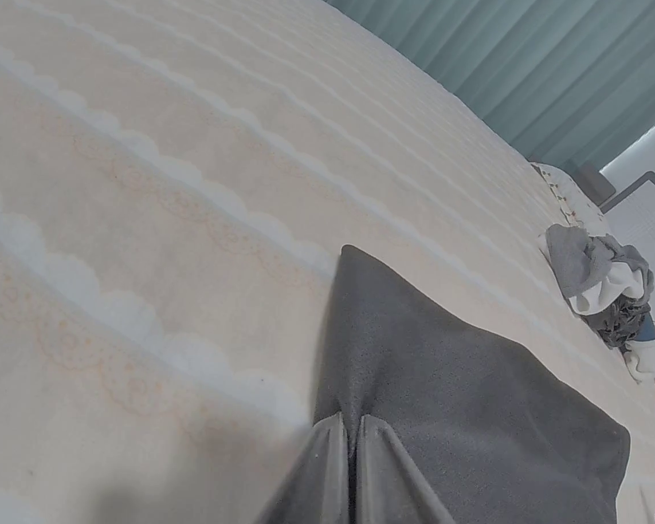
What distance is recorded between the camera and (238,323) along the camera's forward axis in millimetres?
114

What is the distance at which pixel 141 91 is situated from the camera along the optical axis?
15.8cm

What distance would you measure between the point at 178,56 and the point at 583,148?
193.2 centimetres

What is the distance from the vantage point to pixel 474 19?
1.05 m

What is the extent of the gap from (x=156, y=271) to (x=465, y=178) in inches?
15.56

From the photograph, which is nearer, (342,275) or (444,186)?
(342,275)

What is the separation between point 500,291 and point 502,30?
4.970 feet

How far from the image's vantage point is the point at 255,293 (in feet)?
0.41

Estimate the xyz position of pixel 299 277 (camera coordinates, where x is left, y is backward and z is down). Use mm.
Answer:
(14, -142, 7)

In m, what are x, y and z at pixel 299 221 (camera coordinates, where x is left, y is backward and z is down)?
(0.016, -0.164, -0.023)

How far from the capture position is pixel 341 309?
0.14m

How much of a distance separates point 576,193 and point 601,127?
0.76m

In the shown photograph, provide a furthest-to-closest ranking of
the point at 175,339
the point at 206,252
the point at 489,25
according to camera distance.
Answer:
1. the point at 489,25
2. the point at 206,252
3. the point at 175,339

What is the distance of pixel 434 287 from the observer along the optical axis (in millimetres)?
193

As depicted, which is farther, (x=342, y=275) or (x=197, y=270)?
(x=342, y=275)

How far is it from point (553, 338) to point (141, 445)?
350mm

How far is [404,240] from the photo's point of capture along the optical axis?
0.21 m

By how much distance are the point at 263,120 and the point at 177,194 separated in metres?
0.10

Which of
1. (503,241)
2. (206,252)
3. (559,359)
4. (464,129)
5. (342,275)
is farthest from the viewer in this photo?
(464,129)

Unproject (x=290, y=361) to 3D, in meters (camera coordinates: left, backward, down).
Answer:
(0.015, -0.115, 0.039)

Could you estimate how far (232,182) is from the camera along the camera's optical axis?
0.16m

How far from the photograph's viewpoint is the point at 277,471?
0.09 metres

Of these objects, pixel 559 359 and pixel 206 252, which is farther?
pixel 559 359
